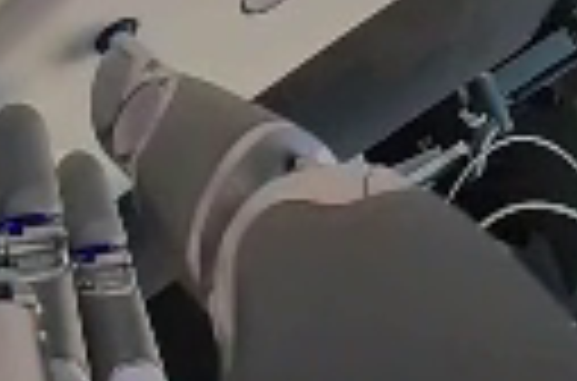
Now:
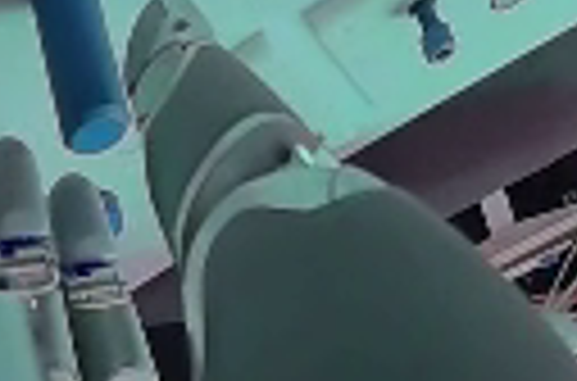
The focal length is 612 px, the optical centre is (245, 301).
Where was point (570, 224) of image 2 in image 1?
[423, 172]
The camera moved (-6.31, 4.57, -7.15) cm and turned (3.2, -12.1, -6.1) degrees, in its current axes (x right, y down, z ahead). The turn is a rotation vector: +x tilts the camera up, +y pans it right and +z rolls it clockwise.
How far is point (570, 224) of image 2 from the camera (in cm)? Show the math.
In image 1: (423, 172)
Lens distortion: too large to triangulate
Depth by eye ≈ 148.0 cm
